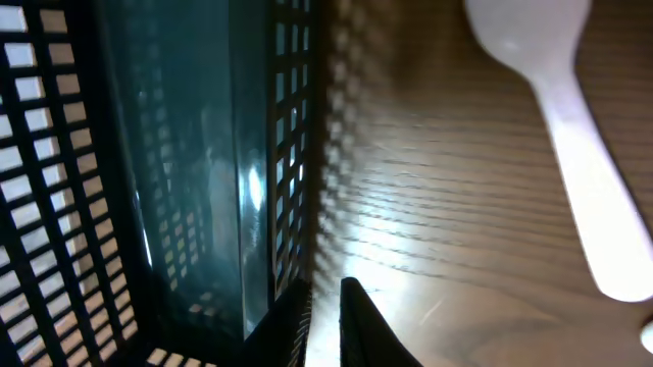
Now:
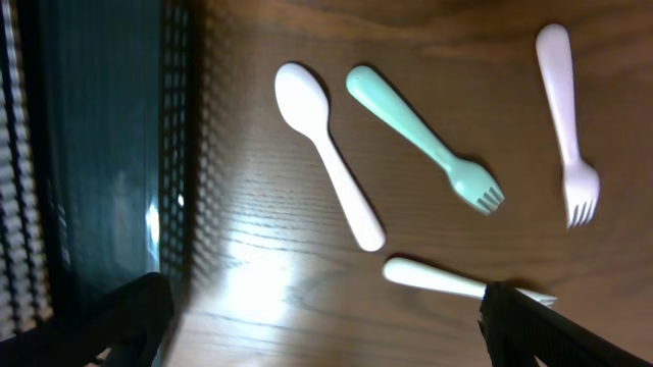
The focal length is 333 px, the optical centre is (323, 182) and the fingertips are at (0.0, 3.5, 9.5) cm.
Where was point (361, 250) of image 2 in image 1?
[599, 294]
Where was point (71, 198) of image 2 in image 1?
[148, 160]
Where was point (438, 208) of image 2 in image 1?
out of view
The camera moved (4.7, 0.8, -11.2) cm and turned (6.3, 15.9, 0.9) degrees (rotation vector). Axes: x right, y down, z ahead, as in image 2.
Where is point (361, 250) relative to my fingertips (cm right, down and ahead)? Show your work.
Match in image 1: (599, 294)
Lens distortion: small
With the camera's turn undone = (599, 294) rotated by (-6.3, -15.9, -0.9) degrees = (478, 311)
Parallax in x = 478 - 361 = 117 px
Pixels from centre = 478 - 323 = 155 px
Depth = (focal length * move right - pixels from centre * move ahead) / parallax = (333 * 4.7 - 155 * (-11.2)) / 117 = (1565.1 - (-1736)) / 117 = 3301.1 / 117 = 28.2 cm
Right of the camera = (x - centre x) * depth / focal length = (361 - 323) * 28.2 / 333 = 3.2 cm
Down from the camera = (y - centre y) * depth / focal length = (250 - 182) * 28.2 / 333 = 5.8 cm
From the fingertips = (right, down, depth) - fingertips = (3.2, 5.8, 28.2) - (0.0, 3.5, 9.5) = (3.2, 2.3, 18.7) cm
Between the fingers? no
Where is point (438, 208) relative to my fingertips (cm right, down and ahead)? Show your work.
Match in image 1: out of view, so can't triangulate
Estimated depth ≈ 27.0 cm
Right of the camera = (x - centre x) * depth / focal length = (438 - 323) * 27.0 / 333 = 9.3 cm
Down from the camera = (y - centre y) * depth / focal length = (208 - 182) * 27.0 / 333 = 2.1 cm
From the fingertips = (right, down, depth) - fingertips = (9.3, 2.1, 27.0) - (0.0, 3.5, 9.5) = (9.3, -1.4, 17.5) cm
Between the fingers? no
